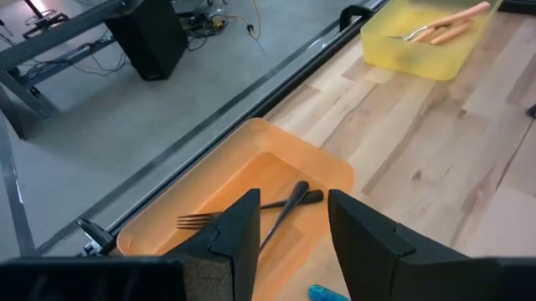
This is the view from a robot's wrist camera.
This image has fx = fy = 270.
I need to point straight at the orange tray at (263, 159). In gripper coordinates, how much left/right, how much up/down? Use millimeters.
23 left; 108 down
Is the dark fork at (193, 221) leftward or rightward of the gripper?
left
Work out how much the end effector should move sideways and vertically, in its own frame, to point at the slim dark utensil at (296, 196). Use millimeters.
27 right; 135 down
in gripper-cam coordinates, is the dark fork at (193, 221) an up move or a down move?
down
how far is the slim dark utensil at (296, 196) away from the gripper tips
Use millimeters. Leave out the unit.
282
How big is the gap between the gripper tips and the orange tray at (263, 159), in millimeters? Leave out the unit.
343
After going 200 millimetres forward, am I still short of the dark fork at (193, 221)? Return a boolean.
True
